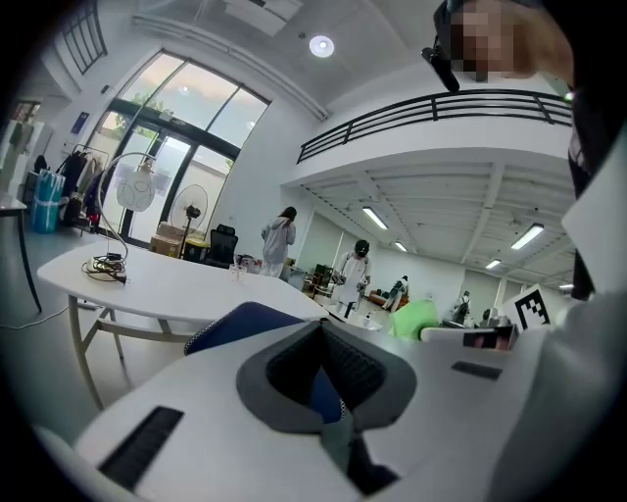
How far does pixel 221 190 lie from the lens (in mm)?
2687

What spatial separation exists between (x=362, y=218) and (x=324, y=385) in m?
4.804

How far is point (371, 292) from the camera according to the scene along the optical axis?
6.273 m

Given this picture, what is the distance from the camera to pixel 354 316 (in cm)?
146.3

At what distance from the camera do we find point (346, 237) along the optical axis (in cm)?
544.6

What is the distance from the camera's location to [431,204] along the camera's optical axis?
7.809 ft

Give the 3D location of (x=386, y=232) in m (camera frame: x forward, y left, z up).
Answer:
(5.158, -2.605, 0.638)

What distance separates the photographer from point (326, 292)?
4.077 meters

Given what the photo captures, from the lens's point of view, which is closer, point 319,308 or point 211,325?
point 211,325

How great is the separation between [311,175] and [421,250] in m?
5.275

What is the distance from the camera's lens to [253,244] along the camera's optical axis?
327.4 cm

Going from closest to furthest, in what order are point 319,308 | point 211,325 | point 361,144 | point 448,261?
point 211,325
point 319,308
point 361,144
point 448,261

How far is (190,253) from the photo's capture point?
221.5cm

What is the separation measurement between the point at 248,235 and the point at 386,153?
3.029 m

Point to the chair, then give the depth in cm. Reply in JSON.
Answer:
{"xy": [230, 323], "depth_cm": 36.0}

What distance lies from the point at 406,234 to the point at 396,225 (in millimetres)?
658

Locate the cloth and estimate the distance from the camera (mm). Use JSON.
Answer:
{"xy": [416, 319], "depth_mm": 189}

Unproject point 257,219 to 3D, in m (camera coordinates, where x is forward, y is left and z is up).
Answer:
(3.235, 1.361, 0.714)

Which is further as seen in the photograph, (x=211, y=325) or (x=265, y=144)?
(x=265, y=144)
